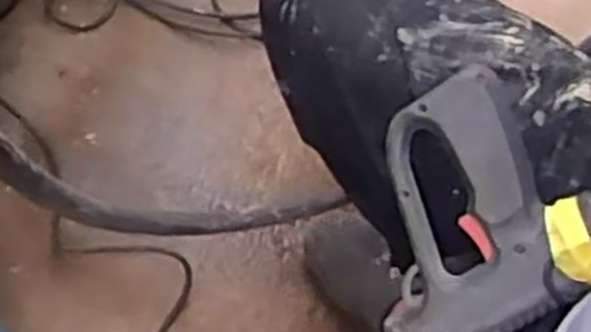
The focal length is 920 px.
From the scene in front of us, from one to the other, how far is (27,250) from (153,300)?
0.154 metres

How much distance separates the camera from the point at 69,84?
3.779ft

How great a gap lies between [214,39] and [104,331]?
427 mm

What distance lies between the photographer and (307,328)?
1047 mm

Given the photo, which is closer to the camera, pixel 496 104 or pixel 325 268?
pixel 496 104

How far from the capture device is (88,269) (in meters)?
1.032

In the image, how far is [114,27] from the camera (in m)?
1.195

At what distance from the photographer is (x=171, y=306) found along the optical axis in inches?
40.54

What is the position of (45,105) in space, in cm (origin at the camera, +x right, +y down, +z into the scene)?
(-31.4, -7.6, 113.8)

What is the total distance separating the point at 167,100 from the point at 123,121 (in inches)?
2.41

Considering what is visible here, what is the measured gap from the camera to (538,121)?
632 millimetres

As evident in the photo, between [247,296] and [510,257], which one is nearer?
[510,257]

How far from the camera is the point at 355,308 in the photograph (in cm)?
104.3

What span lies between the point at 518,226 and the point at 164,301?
1.722 feet

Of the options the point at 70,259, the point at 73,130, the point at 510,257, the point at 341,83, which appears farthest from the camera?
the point at 73,130

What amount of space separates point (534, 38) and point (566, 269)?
171 millimetres

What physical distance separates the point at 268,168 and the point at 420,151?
1.647 feet

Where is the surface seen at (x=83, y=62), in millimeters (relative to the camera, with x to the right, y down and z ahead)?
(-273, -133, 1167)

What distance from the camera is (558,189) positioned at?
62.0 centimetres

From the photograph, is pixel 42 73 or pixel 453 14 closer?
pixel 453 14

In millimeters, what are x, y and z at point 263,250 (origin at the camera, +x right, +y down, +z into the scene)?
(-37, 99, 1077)

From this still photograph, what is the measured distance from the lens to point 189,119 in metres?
1.154

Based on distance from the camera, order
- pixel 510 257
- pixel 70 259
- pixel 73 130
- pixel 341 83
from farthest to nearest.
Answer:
1. pixel 73 130
2. pixel 70 259
3. pixel 341 83
4. pixel 510 257
